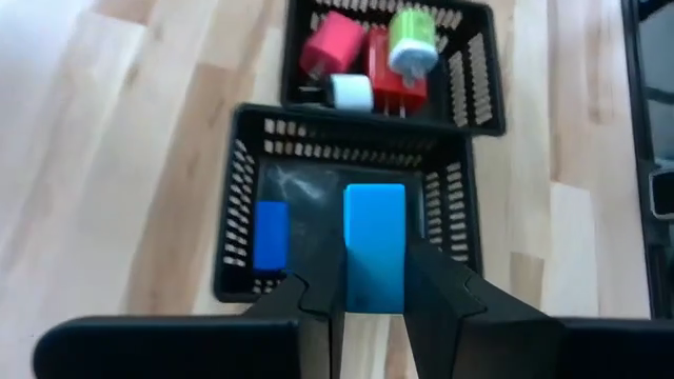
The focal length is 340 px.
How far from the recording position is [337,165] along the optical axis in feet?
0.88

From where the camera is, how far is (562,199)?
309 millimetres

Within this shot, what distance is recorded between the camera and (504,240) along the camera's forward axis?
0.29 meters

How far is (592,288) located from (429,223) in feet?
0.55

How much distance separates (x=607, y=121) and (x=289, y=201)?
0.33m

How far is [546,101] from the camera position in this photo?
332 mm

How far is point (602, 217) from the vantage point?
0.31 meters

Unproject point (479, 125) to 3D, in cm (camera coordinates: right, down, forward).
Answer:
(10.7, -5.0, 25.8)

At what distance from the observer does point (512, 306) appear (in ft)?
0.20

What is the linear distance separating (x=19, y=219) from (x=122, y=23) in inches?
6.28

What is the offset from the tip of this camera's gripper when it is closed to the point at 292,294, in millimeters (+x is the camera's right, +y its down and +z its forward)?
(-19, 1, -43)

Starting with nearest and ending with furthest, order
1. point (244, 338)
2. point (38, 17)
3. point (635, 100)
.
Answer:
point (244, 338) → point (38, 17) → point (635, 100)

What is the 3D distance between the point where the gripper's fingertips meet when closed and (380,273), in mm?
18

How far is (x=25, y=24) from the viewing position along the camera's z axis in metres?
0.25

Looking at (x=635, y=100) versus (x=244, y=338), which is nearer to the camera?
(x=244, y=338)

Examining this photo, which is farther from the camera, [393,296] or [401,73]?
[401,73]

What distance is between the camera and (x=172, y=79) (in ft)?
0.85

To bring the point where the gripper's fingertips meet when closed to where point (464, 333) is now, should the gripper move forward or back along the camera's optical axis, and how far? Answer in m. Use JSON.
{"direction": "back", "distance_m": 0.048}

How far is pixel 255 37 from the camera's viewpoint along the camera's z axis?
0.28 m

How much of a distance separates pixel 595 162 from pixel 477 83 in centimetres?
16.3

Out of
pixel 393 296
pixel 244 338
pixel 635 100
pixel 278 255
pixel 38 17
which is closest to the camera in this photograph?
pixel 244 338

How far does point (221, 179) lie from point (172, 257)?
0.206 feet

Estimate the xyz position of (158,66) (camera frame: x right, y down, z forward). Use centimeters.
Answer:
(-13.8, -9.6, 25.9)

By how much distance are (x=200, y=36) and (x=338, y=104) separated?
0.432ft

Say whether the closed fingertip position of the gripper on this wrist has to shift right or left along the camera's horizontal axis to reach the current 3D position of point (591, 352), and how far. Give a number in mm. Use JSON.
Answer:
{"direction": "right", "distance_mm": 17}

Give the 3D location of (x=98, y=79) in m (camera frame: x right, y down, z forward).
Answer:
(-0.177, -0.083, 0.248)
